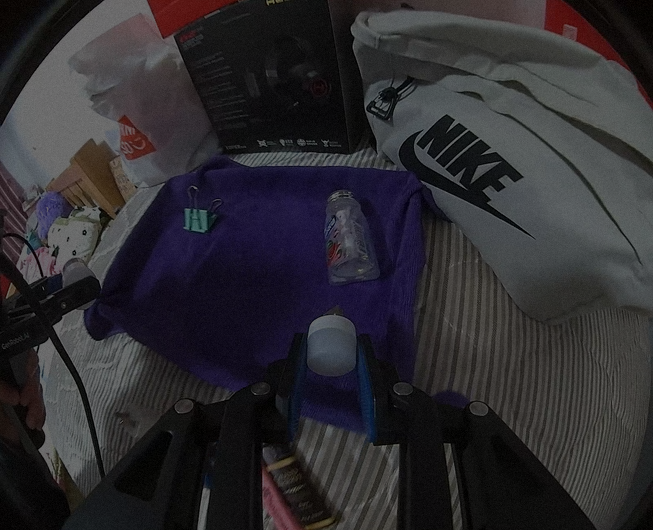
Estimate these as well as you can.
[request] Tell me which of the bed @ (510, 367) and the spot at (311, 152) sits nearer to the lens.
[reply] The bed @ (510, 367).
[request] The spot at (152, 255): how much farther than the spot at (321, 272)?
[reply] 2.0 in.
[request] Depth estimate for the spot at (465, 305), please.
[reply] 7.2 in.
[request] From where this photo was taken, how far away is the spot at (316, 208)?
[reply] 9.7 in.
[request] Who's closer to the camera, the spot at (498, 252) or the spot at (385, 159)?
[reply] The spot at (498, 252).
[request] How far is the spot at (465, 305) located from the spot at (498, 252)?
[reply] 2.0 in.
